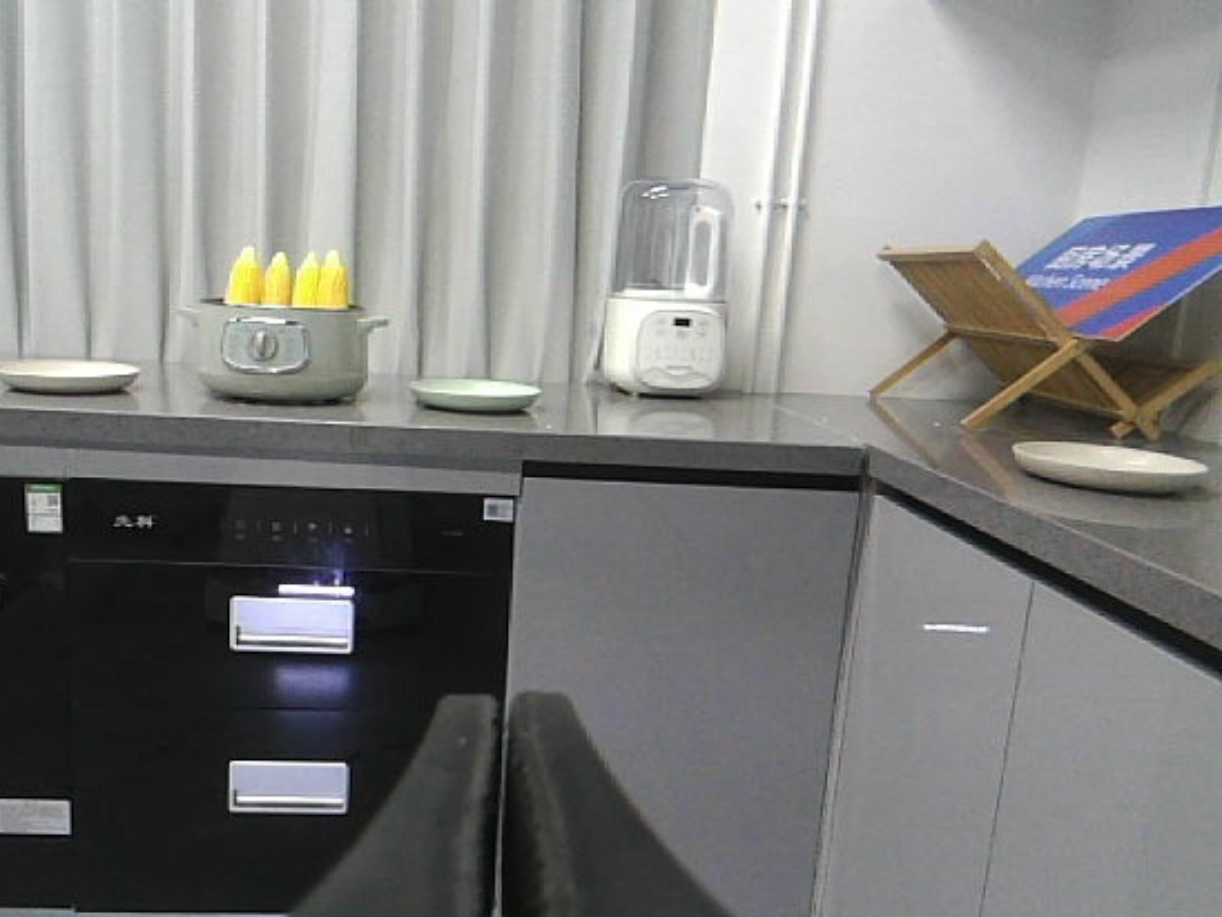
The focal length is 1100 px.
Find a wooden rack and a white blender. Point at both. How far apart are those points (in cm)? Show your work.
Wooden rack: pixel (986, 306), depth ≈ 175.2 cm
White blender: pixel (665, 324), depth ≈ 183.9 cm
Offset across the image ≈ 49.4 cm
Depth offset = 183.9 − 175.2 = 8.7 cm
Straight-line distance = √(offset across the image² + depth offset²) = √(49.4² + 8.7²) = 50.2 cm
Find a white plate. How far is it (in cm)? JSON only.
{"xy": [1071, 462], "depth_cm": 121.5}
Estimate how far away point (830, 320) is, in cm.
206.6
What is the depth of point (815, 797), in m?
1.588
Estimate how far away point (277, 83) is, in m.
1.925
